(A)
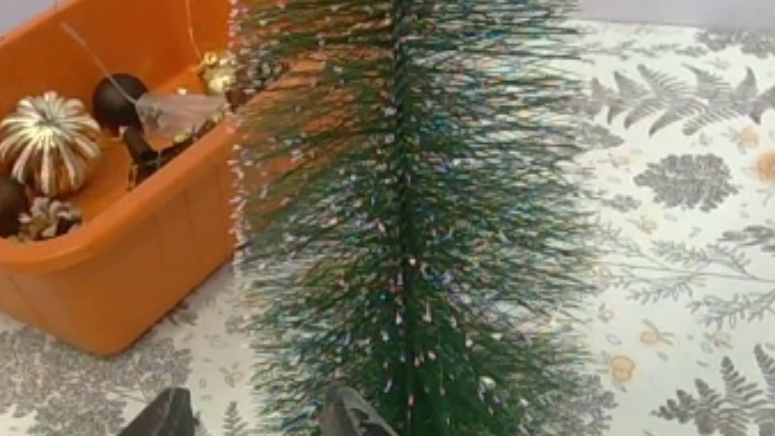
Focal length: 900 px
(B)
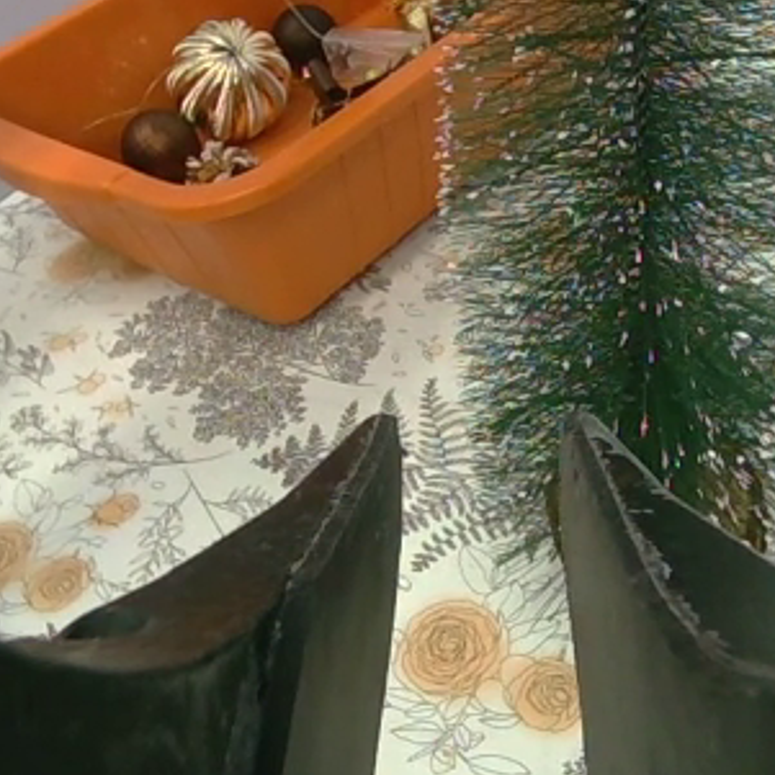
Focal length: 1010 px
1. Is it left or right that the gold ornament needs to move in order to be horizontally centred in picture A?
Right.
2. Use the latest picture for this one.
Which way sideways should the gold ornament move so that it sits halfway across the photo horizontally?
Right.
